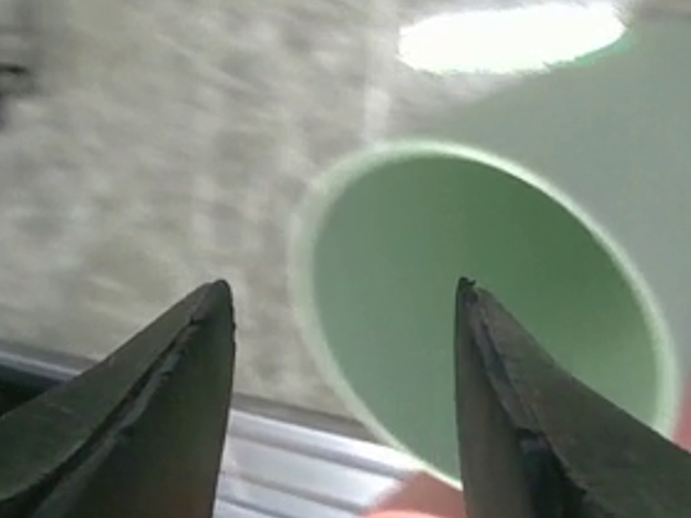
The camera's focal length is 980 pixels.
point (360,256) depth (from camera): 22.5 cm
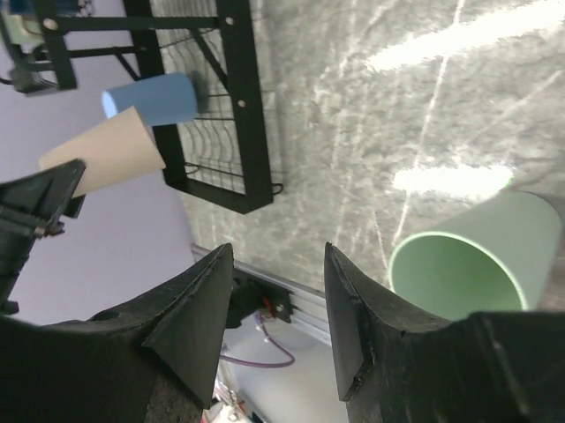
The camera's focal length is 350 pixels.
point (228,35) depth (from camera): 40.4 cm
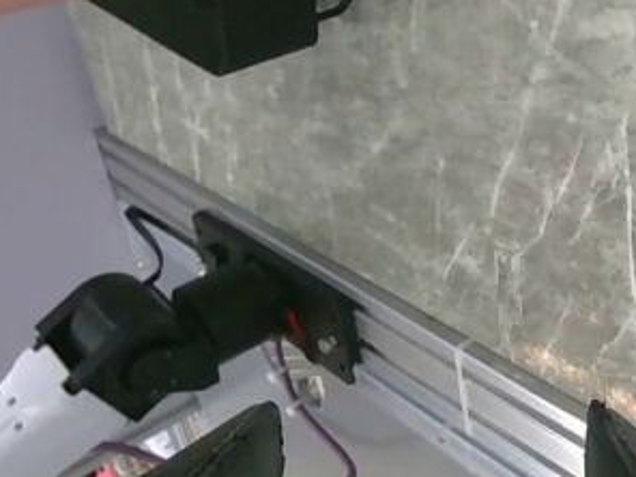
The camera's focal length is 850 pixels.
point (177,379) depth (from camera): 55.6 cm
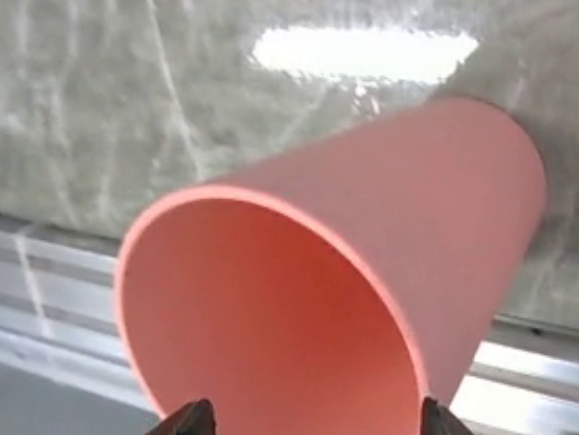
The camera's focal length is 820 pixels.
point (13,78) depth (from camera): 39.1 cm
